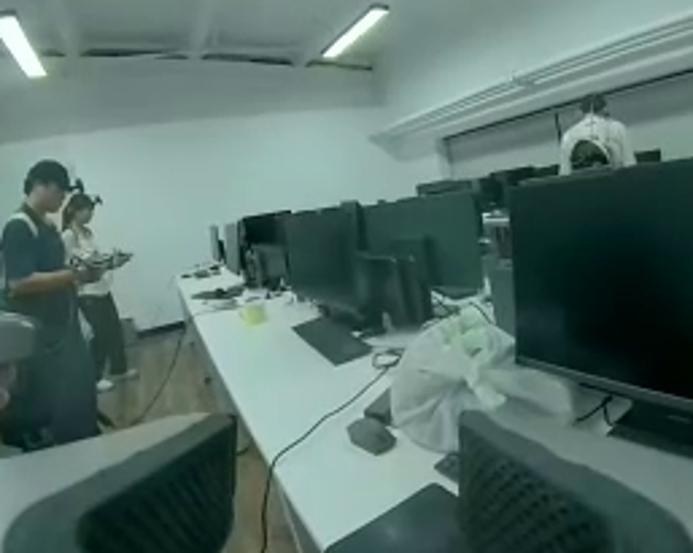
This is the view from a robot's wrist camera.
distance between point (x=268, y=157) and point (x=179, y=98) (metres): 1.3
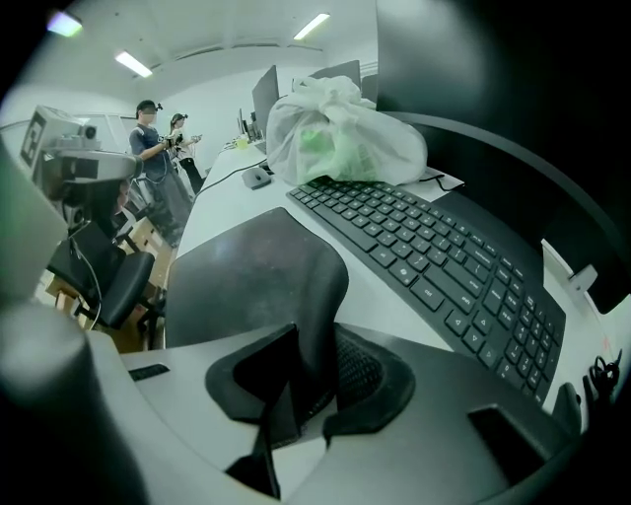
distance between point (x=292, y=202) and point (x=434, y=212) (metres): 0.2
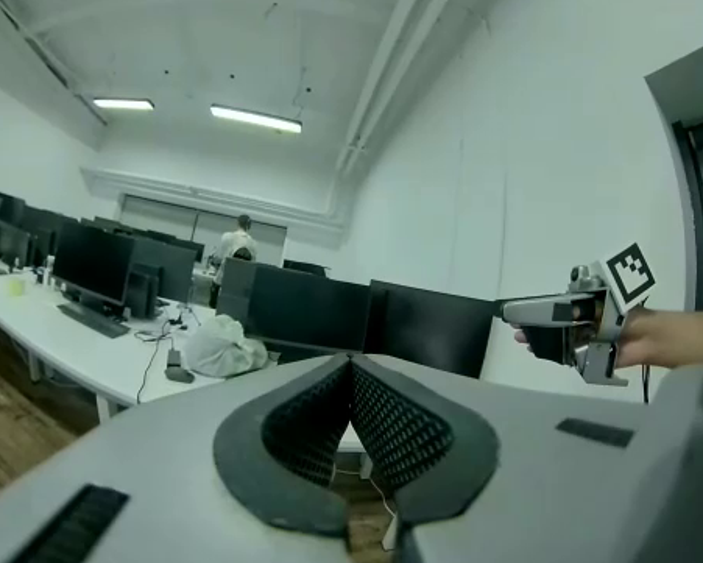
distance between point (x=536, y=130) and point (x=200, y=46) (metres): 3.5
